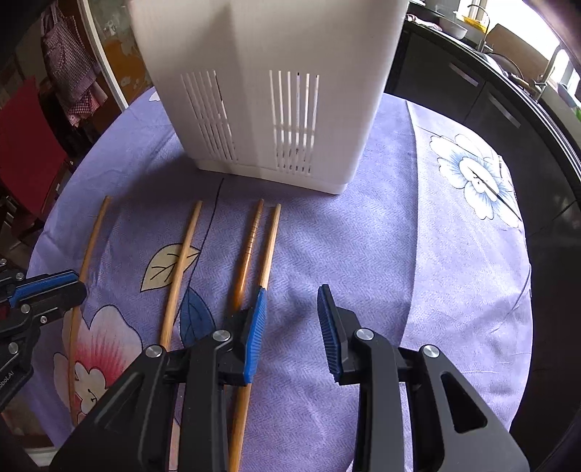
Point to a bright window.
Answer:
(567, 54)

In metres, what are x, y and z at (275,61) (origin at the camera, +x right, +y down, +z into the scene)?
(-0.006, -0.081, 0.078)

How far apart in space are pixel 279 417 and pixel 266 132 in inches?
6.88

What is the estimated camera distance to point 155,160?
19.1 cm

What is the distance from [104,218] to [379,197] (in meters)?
0.255

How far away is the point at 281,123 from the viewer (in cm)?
11.5

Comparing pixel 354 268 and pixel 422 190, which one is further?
pixel 422 190

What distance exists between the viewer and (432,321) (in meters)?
0.125

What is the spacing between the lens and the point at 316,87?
0.088 m

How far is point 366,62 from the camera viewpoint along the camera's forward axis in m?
0.068

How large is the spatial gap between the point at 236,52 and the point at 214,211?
11.5cm

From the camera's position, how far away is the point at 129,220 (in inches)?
6.37

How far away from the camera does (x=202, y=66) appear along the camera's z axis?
8.4cm

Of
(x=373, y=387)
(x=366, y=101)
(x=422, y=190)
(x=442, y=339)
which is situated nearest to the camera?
(x=373, y=387)

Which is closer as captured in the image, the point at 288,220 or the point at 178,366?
the point at 178,366

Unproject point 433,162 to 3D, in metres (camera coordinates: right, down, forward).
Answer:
(0.151, -0.081, 0.188)

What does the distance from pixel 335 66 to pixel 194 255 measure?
0.144 meters

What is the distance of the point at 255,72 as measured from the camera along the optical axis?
3.36 inches
